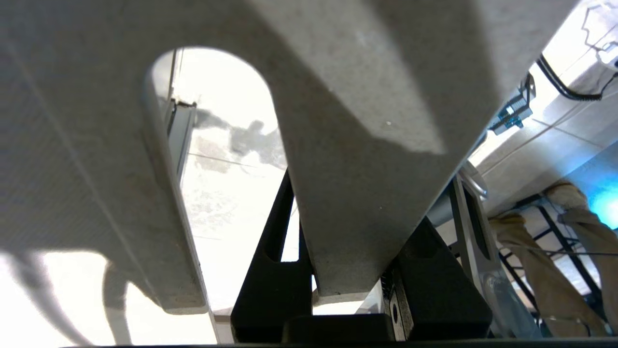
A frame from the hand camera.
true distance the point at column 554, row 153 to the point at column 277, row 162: 4.0 ft
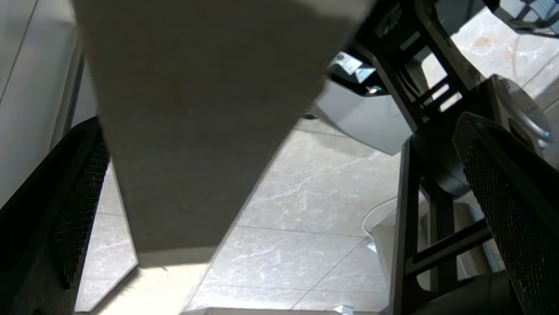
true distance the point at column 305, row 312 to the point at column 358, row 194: 3.9 ft
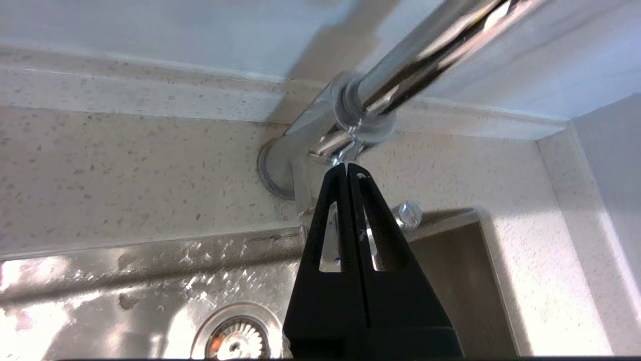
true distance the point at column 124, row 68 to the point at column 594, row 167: 1.8 ft
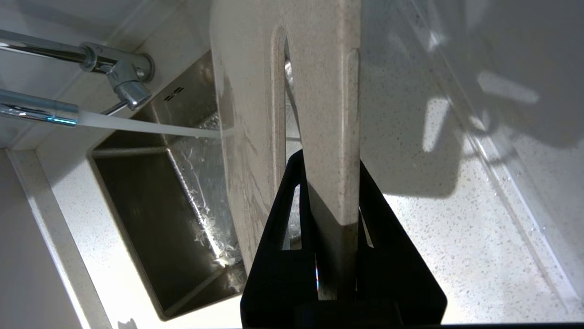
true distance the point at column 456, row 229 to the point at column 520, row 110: 0.5 ft
